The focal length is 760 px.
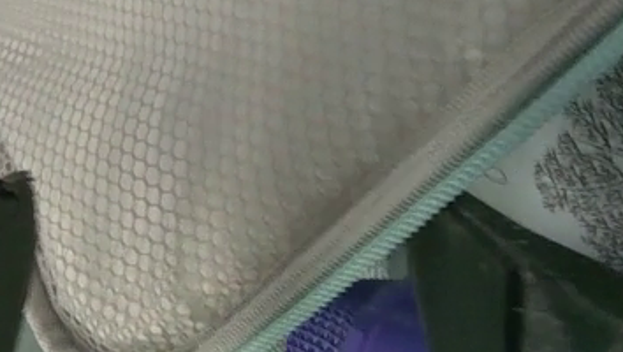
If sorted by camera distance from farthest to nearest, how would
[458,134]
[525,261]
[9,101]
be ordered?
[9,101]
[458,134]
[525,261]

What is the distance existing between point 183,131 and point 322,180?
0.037 metres

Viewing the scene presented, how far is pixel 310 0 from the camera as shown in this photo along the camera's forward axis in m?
0.157

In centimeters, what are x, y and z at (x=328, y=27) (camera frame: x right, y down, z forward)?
(0.3, -3.0, 15.4)

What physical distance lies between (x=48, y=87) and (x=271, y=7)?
0.237ft

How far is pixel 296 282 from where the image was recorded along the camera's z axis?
0.154 metres

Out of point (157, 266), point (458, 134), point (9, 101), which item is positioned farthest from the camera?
point (9, 101)

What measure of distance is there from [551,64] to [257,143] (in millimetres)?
61

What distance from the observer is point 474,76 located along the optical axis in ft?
0.460

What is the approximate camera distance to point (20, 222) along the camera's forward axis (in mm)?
133

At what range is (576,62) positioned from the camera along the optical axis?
0.130m

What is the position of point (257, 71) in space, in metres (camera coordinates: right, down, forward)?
(-0.012, -0.023, 0.162)

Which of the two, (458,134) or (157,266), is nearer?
(458,134)

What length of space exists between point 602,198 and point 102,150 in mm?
115

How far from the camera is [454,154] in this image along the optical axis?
0.138m

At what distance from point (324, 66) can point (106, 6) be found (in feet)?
0.223

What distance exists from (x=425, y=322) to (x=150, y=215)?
0.068m

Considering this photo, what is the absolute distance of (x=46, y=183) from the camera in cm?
19.3

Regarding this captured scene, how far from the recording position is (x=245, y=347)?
0.161 m

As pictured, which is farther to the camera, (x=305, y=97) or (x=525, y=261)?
(x=305, y=97)

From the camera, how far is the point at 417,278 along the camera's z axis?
0.476 feet

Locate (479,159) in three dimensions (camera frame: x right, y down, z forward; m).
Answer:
(0.029, -0.003, 0.138)
